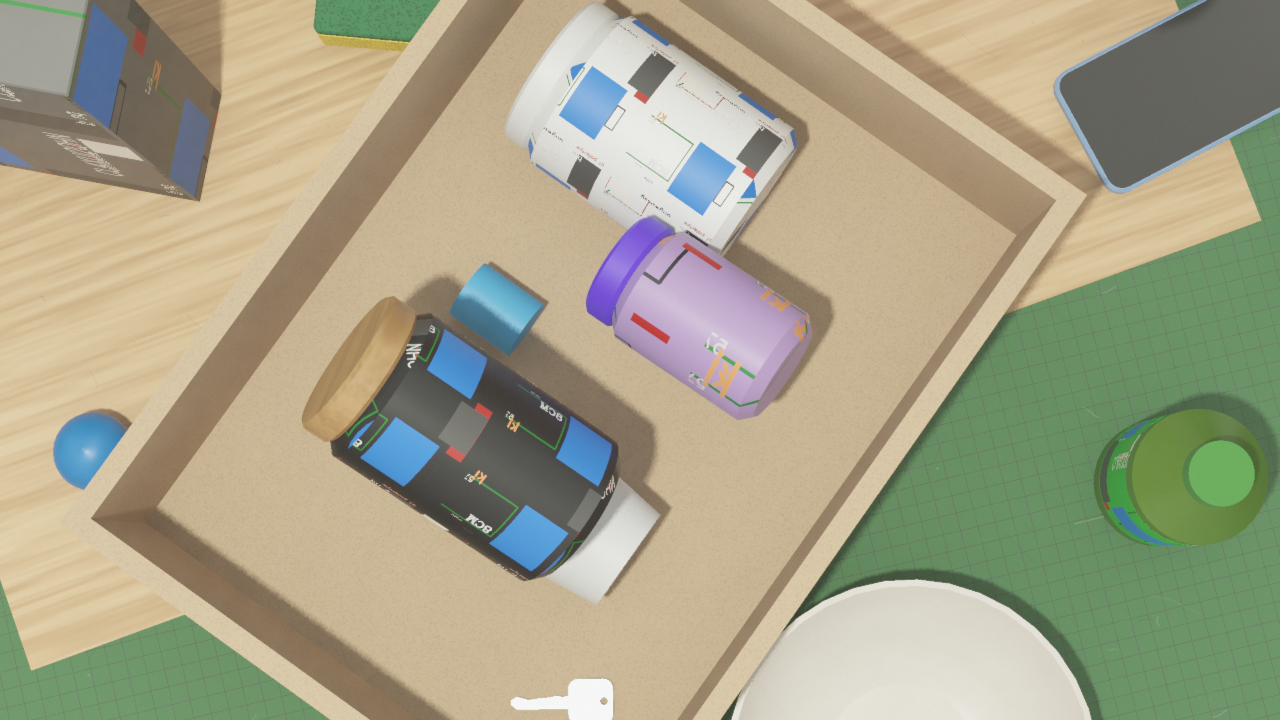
| distance between the ball at (85, 446) and the spot at (561, 392) | 9.4 in |
| camera range to the ball at (85, 446) | 45.4 in |
| depth order the jar at (463, 440) vs the spot at (231, 442) - farther | The spot at (231, 442) |
| depth reading for the spot at (577, 554) | 44.0 in |
| the spot at (524, 419) distance from viewpoint | 40.8 in |
| the key at (577, 700) distance from lens | 46.2 in |
| the jar at (463, 440) to the key at (577, 700) straight line | 8.3 in |
| range the spot at (1249, 43) to the spot at (231, 442) | 22.2 in |
